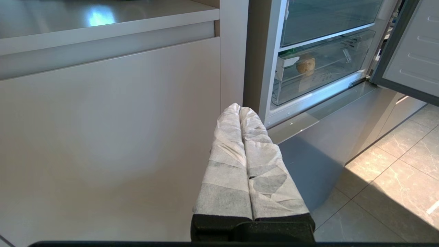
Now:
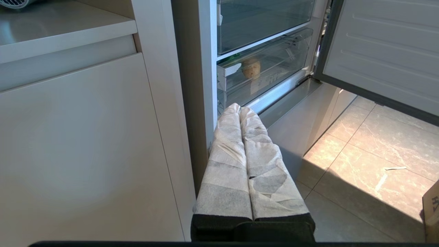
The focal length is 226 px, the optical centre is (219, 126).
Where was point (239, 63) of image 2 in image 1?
[298, 57]
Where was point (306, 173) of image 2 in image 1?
[346, 182]
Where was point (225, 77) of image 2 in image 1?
[283, 67]
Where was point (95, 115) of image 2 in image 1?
[176, 84]
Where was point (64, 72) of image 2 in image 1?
[162, 46]
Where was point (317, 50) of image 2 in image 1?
[377, 54]
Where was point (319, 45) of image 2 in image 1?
[380, 49]
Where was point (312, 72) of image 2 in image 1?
[369, 76]
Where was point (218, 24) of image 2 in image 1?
[285, 18]
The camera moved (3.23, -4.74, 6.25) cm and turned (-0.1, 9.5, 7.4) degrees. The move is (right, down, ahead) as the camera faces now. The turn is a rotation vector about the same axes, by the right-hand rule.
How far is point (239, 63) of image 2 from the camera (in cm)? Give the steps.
Match in image 1: (298, 57)
Lens distortion: small
With the camera's turn undone = (298, 57) rotated by (0.1, -9.5, -7.4) degrees = (249, 52)
Disparity in y = 52 - 63 = -11 px
Pixels from centre = 52 - 126 = -74 px
Depth = (focal length · move down - pixels from centre · move ahead) / disparity = (226 · (-4.74) - (-74) · 6.25) / (-11) = (-1071.24 - (-462.5)) / (-11) = -608.74 / (-11) = 55.3 cm
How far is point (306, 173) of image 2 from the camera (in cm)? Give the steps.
Match in image 1: (346, 182)
Lens distortion: small
With the camera's turn undone = (346, 182) rotated by (0.1, -9.5, -7.4) degrees = (306, 164)
Disparity in y = 164 - 173 = -9 px, too small to triangulate
Depth ≈ 152.5 cm
